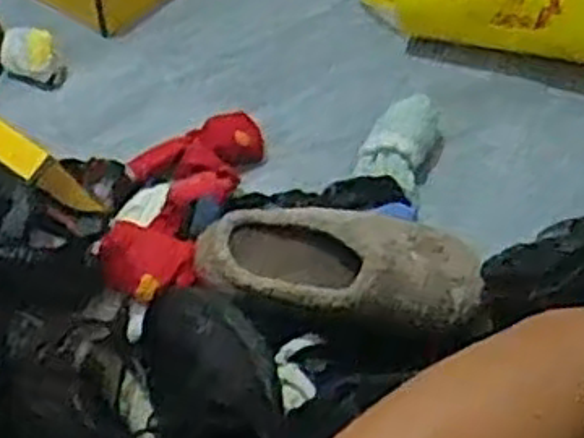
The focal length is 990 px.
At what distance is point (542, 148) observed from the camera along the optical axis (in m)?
1.149

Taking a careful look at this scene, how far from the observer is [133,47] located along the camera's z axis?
124.9cm

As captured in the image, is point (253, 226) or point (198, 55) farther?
point (198, 55)

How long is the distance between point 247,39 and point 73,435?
0.614 m

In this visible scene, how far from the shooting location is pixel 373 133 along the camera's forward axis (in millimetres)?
1092

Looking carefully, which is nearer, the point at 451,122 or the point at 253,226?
the point at 253,226

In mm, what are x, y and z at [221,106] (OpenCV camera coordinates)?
(-83, -133, 1163)

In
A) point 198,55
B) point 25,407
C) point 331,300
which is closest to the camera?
point 25,407

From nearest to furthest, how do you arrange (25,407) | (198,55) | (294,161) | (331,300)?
1. (25,407)
2. (331,300)
3. (294,161)
4. (198,55)

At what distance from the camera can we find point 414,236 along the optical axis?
937mm

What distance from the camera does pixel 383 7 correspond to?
1.243 metres

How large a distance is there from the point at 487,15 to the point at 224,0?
0.358 m

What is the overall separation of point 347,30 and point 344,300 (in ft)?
1.624

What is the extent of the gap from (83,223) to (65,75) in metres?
0.384

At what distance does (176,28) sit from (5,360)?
609mm

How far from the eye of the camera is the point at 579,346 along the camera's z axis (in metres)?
0.372

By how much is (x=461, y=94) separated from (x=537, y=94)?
4.44 inches

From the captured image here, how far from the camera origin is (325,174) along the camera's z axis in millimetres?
1084

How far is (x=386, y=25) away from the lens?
125.1 cm

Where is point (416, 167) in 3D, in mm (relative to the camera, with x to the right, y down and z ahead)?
(137, -56, 1079)

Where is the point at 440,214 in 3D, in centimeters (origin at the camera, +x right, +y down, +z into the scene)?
(16.0, -0.5, 105.3)

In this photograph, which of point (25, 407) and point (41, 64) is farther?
point (41, 64)

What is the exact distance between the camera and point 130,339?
0.887m
